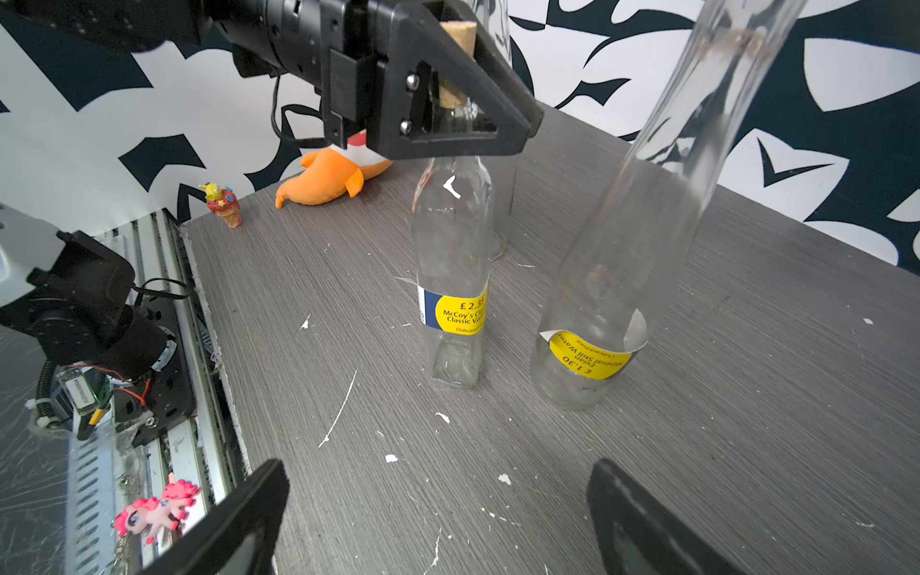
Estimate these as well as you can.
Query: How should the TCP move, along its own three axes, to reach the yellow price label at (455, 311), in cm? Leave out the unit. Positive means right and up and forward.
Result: 0.7, -3.0, 14.2
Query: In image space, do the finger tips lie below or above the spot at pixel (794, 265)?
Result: below
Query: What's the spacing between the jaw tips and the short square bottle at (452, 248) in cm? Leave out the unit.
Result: 12.7
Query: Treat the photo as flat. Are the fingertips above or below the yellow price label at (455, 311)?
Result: below
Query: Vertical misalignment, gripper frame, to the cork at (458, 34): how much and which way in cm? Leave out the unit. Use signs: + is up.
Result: 11.9
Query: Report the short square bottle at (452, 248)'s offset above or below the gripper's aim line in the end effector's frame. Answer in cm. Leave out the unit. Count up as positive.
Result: 2.0
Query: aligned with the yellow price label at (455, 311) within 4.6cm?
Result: yes
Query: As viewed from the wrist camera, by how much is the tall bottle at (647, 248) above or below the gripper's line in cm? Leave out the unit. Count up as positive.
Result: 3.3
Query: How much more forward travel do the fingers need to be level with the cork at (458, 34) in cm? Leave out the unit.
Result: 11.8
